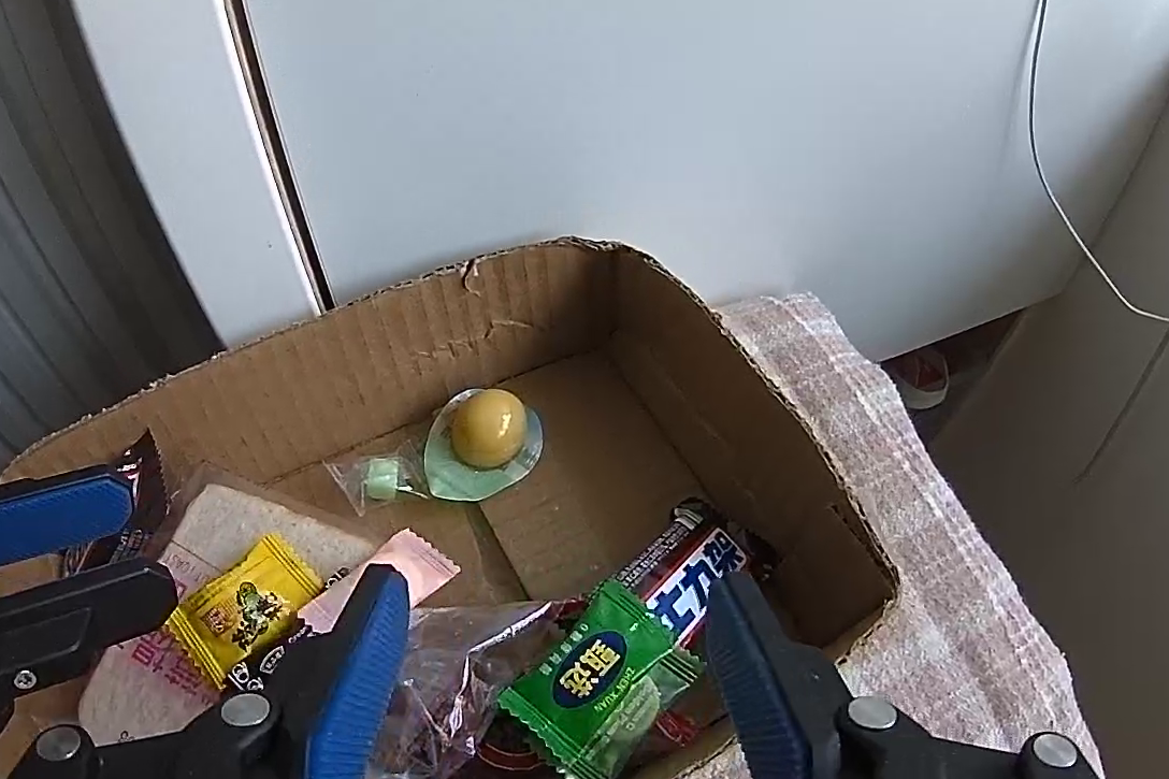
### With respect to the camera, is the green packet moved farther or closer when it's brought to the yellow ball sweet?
farther

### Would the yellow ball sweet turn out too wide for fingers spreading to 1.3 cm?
yes

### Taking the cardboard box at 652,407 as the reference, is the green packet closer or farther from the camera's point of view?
closer

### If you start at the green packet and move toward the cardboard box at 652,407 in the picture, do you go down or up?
up

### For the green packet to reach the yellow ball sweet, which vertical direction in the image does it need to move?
up

